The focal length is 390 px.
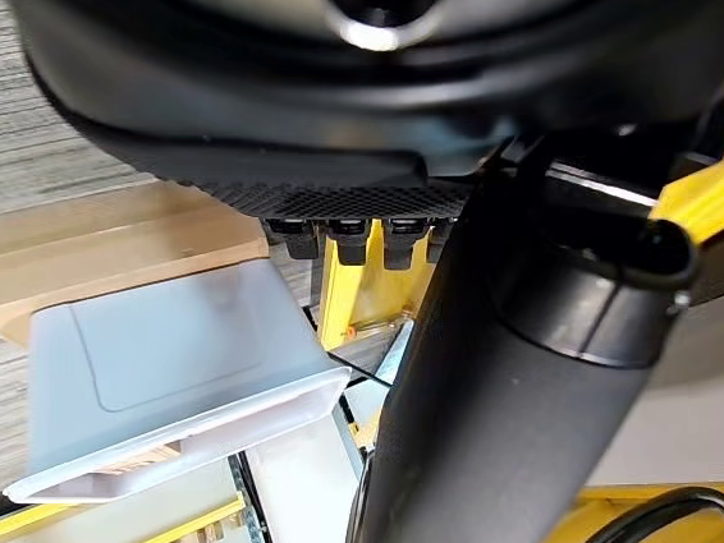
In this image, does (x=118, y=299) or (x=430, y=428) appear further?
(x=118, y=299)

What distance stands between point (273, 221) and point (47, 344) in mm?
637

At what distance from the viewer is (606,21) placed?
43 millimetres

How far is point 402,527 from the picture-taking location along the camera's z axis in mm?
77

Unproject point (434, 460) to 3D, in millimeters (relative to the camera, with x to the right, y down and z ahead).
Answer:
(13, 35, 68)

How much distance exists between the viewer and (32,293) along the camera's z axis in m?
0.570

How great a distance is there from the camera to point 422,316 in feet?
0.238

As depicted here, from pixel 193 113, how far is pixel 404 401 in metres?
0.059

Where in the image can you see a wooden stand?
(105, 247)

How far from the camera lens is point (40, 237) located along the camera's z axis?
0.632 meters

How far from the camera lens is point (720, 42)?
43mm

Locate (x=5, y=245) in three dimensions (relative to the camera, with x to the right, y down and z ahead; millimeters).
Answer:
(-545, -38, 617)

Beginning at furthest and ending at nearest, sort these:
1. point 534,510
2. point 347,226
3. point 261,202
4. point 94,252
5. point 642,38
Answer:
1. point 94,252
2. point 347,226
3. point 261,202
4. point 534,510
5. point 642,38

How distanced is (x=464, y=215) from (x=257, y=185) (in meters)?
0.039

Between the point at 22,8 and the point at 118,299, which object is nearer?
the point at 22,8

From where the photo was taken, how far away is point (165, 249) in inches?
25.03

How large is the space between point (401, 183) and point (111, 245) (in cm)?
69.3

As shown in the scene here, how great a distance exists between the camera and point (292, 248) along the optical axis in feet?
0.524
